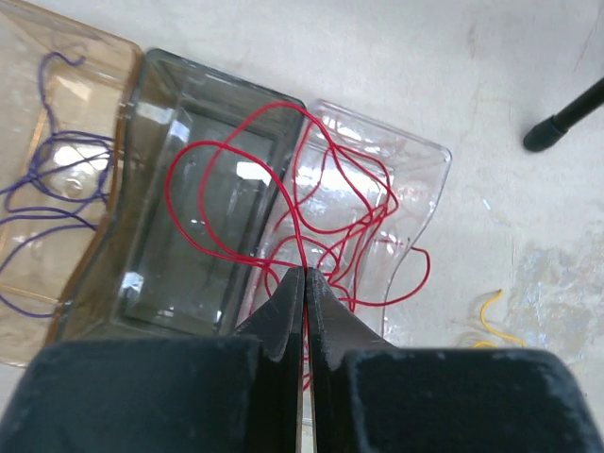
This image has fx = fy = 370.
Q: Depth of the surface at (233, 25) from the viewer?
A: 9.4 in.
Q: Determine the distance from the surface at (175, 272) to the surface at (330, 311).
A: 6.8 in.
Q: Find the depth of the surface at (93, 107).
A: 9.0 in.
Q: Along the viewing direction, how far away is the surface at (471, 209)?
A: 10.6 in.
Q: Say which is nearer to the lens: the surface at (330, 311) or the surface at (175, 272).
A: The surface at (330, 311).
Q: What is the distance between the camera and the surface at (307, 239)?
A: 9.9 in.
Q: Work out how far the surface at (184, 34) is from the camera's viewpoint.
A: 9.2 in.
Q: How far does the surface at (233, 25) sit from the surface at (184, 34)?
A: 1.2 in.
